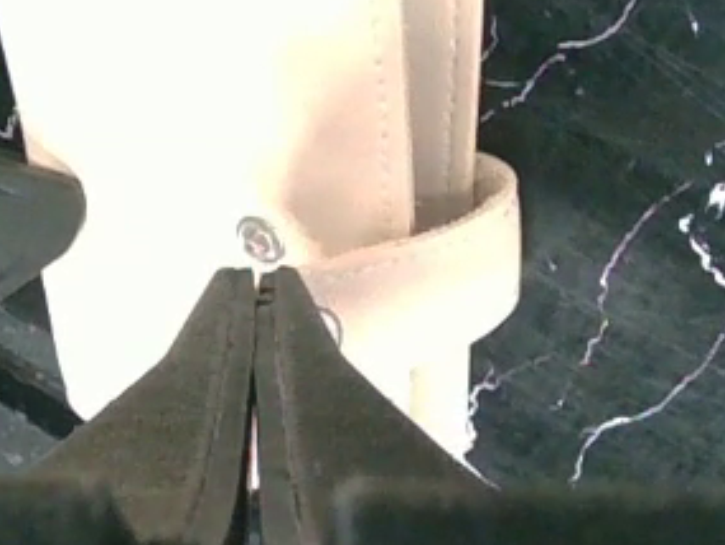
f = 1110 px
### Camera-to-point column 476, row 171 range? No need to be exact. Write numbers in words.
one hundred seventy-one millimetres

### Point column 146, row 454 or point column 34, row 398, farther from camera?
point column 34, row 398

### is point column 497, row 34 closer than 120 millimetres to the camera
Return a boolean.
false

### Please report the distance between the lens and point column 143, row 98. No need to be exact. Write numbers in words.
one hundred sixty-eight millimetres

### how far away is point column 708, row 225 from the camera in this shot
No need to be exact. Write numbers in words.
one hundred seventy millimetres

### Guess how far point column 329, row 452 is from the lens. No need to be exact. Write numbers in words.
eighty-seven millimetres

